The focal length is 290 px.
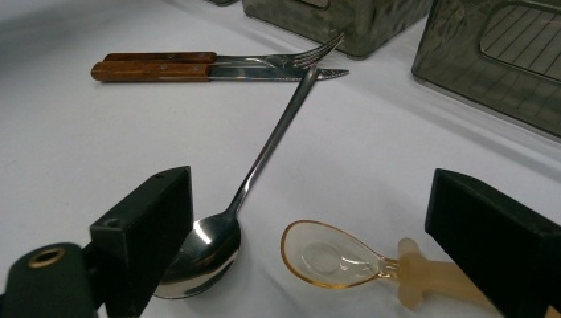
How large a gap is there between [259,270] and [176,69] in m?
0.170

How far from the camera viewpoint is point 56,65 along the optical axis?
0.265m

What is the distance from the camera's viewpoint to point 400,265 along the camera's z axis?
122 millimetres

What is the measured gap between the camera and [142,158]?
0.180 meters

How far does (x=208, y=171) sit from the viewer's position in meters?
0.169

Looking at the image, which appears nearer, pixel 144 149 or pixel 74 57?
pixel 144 149

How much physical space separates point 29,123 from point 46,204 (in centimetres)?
9.0

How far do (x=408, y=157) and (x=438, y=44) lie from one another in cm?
7.9

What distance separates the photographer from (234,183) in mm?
161

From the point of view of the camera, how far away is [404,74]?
0.214m

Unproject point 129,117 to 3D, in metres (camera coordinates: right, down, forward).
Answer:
(-0.109, -0.030, 0.207)

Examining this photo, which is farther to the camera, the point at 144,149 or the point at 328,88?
the point at 328,88

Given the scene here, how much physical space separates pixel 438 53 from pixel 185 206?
0.183 m

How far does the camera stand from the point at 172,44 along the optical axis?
0.273 metres

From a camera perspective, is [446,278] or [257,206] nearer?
[446,278]

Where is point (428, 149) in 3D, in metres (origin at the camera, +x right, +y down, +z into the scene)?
(0.086, -0.006, 0.167)

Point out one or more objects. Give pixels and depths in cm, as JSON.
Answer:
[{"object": "wooden-handled fork", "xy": [218, 58], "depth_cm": 23.5}, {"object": "wooden-handled knife", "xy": [205, 72], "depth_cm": 22.1}, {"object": "pale handle", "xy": [434, 277], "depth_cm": 11.6}, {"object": "shiny steel spoon", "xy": [256, 170], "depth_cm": 16.6}]

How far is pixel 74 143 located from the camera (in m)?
0.194
